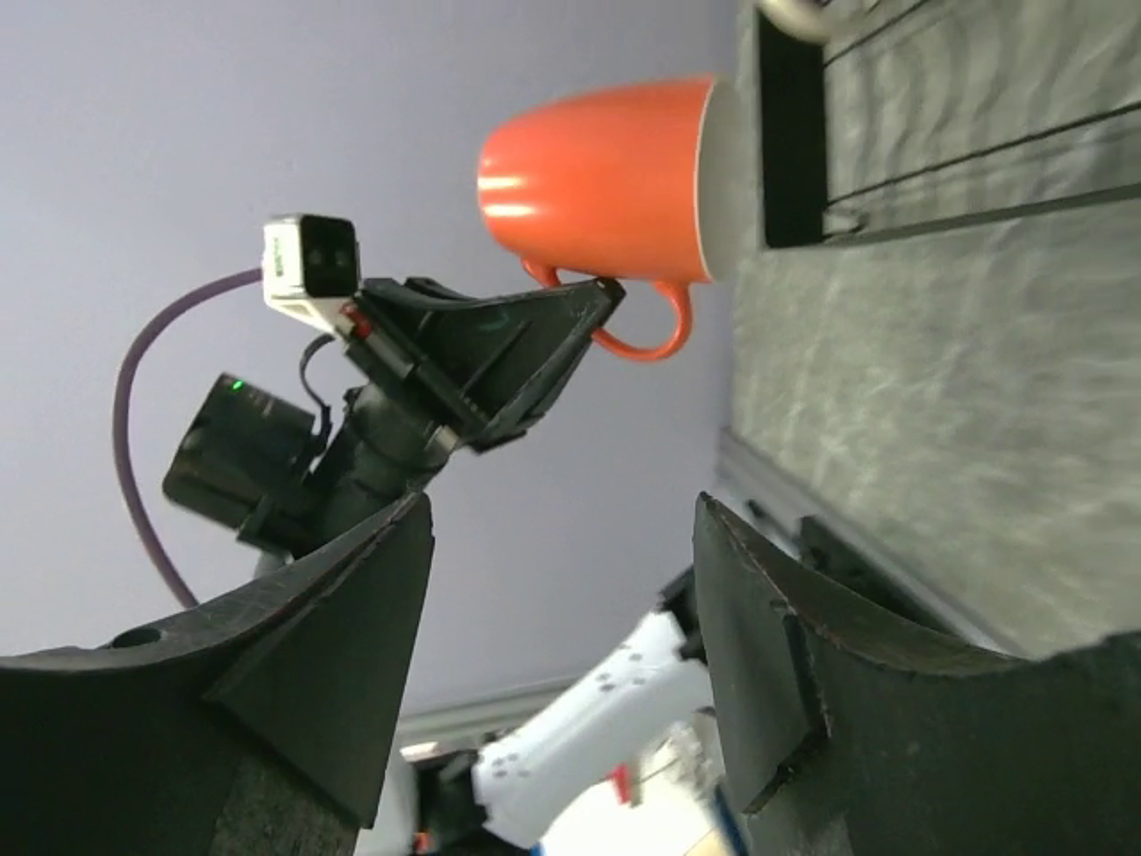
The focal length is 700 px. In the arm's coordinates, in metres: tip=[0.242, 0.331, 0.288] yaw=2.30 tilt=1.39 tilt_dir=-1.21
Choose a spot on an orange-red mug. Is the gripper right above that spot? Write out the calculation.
Orange-red mug: at (608, 182)
Spot straight below the gripper: right of the picture
Offset right in the picture: about -0.164 m
Offset up in the picture: about 0.036 m
Picture right, in the arm's axes = (cos(yaw), sin(yaw)) = (cos(2.30), sin(2.30)) = (-0.666, 0.746)
Picture up, in the arm's axes = (-sin(yaw), cos(yaw)) = (-0.746, -0.666)
Move = offset right * picture right + offset up * picture up = -0.164 * (-0.666, 0.746) + 0.036 * (-0.746, -0.666) = (0.082, -0.146) m
Target = tip + move = (0.242, 0.331) + (0.082, -0.146) = (0.324, 0.185) m
Distance to move = sqrt(0.082^2 + (-0.146)^2) = 0.167 m
Lined up (within 0.02 m)? 0.167 >= 0.02, so no
